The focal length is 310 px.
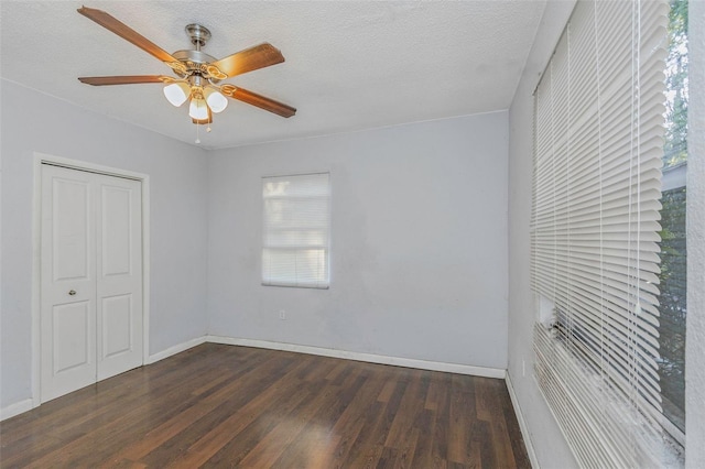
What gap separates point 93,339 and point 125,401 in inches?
31.7

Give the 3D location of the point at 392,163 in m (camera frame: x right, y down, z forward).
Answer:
(0.46, -0.81, 3.56)

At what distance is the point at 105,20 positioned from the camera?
134 cm

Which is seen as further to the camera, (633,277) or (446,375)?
(446,375)

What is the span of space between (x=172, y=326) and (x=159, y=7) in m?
3.49

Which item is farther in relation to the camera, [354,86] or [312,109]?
[312,109]

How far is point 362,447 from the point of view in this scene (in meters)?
2.13

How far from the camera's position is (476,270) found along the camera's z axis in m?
3.26

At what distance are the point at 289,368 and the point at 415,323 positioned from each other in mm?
1496

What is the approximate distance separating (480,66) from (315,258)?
2629 millimetres

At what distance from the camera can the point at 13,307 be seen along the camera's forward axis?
2533 mm

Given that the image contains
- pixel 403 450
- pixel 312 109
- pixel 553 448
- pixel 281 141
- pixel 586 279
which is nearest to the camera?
pixel 586 279

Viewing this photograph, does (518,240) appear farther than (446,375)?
No

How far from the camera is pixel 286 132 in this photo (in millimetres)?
3783

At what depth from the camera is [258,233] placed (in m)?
4.19

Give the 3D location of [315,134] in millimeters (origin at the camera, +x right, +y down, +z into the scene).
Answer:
(-458, -1237, 3854)

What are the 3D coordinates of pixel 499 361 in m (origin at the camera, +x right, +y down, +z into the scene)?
(1.51, 1.31, 3.19)

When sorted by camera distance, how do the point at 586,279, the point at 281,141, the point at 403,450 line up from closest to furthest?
the point at 586,279, the point at 403,450, the point at 281,141

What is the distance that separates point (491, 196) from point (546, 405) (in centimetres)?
208

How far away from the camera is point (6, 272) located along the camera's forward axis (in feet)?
8.16

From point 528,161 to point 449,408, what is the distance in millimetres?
2076

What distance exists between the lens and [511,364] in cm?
286

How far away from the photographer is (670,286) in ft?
2.37
